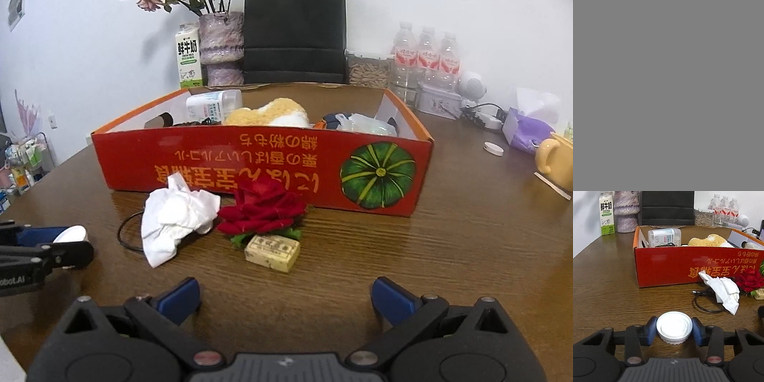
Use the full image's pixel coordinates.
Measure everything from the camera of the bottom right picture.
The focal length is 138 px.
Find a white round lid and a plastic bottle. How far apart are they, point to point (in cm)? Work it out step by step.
White round lid: pixel (673, 326), depth ≈ 14.3 cm
Plastic bottle: pixel (663, 237), depth ≈ 33.8 cm
Gap across the image ≈ 17.3 cm
Depth gap = 33.8 - 14.3 = 19.5 cm
Straight-line distance = sqrt(gap across the image^2 + depth gap^2) = sqrt(17.3^2 + 19.5^2) = 26.1 cm
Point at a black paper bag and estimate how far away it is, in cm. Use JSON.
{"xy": [667, 197], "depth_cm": 56.2}
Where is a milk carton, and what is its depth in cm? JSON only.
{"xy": [607, 214], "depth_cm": 56.7}
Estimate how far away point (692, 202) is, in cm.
58.2
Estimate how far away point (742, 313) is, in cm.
19.1
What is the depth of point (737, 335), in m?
0.089
